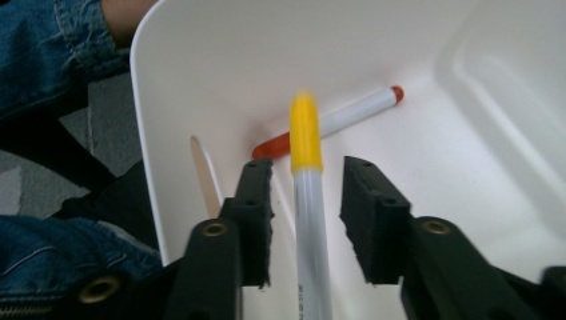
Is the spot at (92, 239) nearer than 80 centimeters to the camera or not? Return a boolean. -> True
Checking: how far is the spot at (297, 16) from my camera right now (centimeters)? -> Around 16.4 centimeters.
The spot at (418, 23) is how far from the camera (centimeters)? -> Estimated at 20.3 centimeters.
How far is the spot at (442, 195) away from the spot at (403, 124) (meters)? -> Looks like 0.063 meters.
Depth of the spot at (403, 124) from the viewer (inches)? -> It's about 9.2 inches away.
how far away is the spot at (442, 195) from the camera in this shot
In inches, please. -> About 8.2 inches.
